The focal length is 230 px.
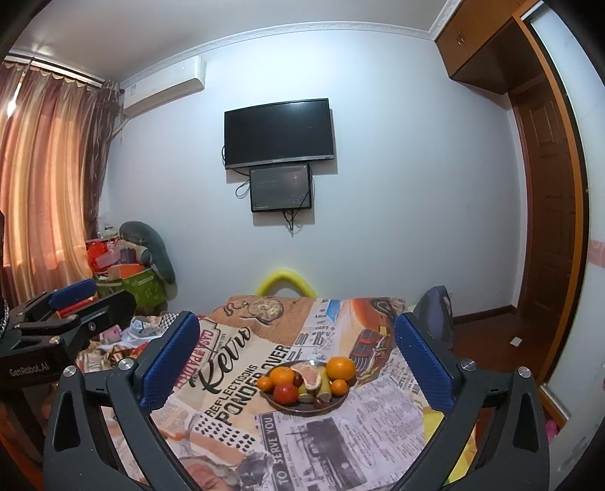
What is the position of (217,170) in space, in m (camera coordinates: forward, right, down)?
(1.535, -0.553, -0.566)

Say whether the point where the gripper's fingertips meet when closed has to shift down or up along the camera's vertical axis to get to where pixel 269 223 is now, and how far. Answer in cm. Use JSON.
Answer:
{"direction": "up", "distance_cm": 21.8}

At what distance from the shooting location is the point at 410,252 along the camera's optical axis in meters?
1.477

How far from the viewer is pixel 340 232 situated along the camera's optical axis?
151.4 centimetres

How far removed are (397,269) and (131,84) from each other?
2.787m

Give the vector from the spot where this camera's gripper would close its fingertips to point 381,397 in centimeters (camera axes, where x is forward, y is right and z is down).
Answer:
(27.0, 18.1, 27.4)

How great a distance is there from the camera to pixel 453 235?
1420 mm

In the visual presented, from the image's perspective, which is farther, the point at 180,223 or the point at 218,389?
the point at 180,223

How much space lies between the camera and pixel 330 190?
147.5cm

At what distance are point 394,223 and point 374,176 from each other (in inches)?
13.24

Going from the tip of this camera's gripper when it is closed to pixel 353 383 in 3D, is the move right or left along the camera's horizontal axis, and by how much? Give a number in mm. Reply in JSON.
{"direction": "right", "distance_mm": 131}

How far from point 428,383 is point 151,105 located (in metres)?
2.367

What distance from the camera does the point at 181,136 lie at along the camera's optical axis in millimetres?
1519

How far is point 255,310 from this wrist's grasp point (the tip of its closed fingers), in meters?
0.703

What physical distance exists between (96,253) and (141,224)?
45.2cm

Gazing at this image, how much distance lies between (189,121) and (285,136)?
826mm

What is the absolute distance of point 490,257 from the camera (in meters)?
1.405

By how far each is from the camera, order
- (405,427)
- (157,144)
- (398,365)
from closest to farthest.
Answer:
(405,427) < (398,365) < (157,144)

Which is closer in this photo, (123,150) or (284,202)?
(284,202)

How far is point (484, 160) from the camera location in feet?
4.210

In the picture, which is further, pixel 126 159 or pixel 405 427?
pixel 126 159

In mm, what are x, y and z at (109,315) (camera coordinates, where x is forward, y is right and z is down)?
(100, -108, 38)

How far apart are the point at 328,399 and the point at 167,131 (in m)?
2.029

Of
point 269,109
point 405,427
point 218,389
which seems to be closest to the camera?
point 405,427

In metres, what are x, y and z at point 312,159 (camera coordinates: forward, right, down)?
(1.395, 0.109, -0.572)

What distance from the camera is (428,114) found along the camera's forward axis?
1.289 m

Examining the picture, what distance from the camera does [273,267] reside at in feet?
5.262
